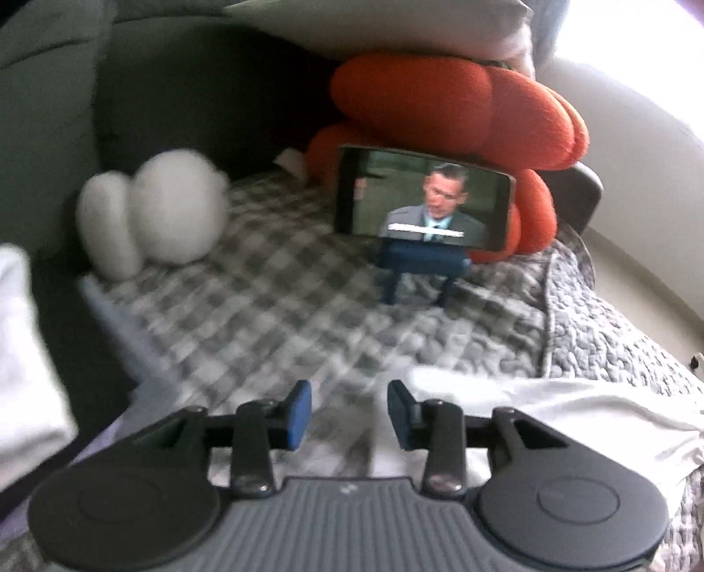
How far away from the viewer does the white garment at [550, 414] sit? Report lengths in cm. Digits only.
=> 21.2
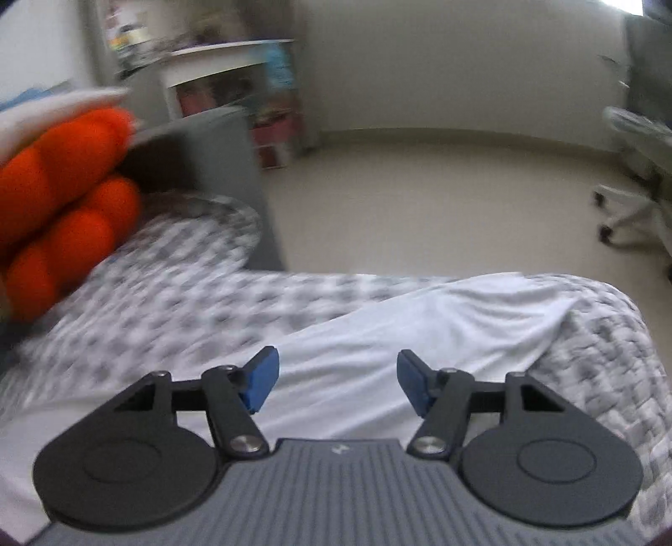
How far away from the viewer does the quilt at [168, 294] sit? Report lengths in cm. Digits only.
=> 28.7
